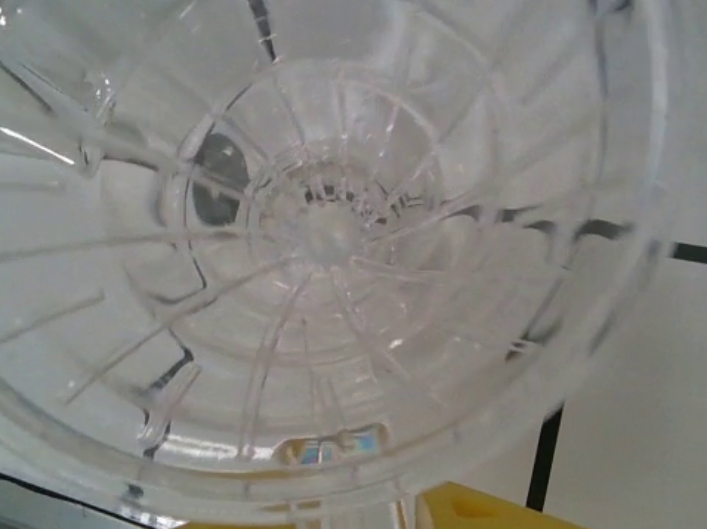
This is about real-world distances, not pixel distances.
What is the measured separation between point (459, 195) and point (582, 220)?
0.103ft

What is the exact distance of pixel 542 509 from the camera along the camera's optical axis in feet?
0.427

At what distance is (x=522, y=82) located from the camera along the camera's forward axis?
0.523 feet

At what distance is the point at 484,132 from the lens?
0.519ft

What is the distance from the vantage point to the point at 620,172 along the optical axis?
146 millimetres

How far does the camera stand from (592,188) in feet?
0.481

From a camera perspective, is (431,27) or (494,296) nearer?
(494,296)

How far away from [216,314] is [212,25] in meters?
0.088

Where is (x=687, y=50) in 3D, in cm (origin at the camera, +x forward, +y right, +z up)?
(14.6, 8.2, 5.2)

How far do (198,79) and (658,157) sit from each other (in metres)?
0.130

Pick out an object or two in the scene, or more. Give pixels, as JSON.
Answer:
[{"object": "clear dripper", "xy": [296, 222]}]

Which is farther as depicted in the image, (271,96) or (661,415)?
(271,96)

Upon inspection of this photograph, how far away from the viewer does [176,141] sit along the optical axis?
0.176 meters

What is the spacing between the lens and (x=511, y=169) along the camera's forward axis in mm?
154

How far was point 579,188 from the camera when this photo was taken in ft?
0.483

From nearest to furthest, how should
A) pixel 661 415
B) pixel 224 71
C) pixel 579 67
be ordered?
pixel 661 415 < pixel 579 67 < pixel 224 71

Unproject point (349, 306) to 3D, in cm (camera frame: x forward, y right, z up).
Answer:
(15.6, -0.1, -1.1)

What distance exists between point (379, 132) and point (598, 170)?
0.058 metres
